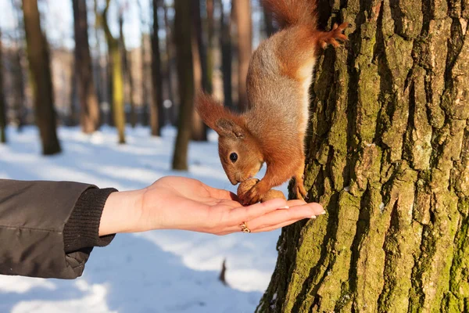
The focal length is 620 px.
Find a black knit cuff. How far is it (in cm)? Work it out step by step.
Position in the image: (87, 221)
Opposite edges: (73, 251), (99, 189)
Span in the image = √((99 − 73)² + (251 − 189)²) = 67 px
True span ≈ 7.5 cm
Depth = focal length × true span ÷ span in the image = 620 × 7.5 ÷ 67 = 69.4 cm
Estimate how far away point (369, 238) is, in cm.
66.5
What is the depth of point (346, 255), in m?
0.680
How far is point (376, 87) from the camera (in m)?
0.669
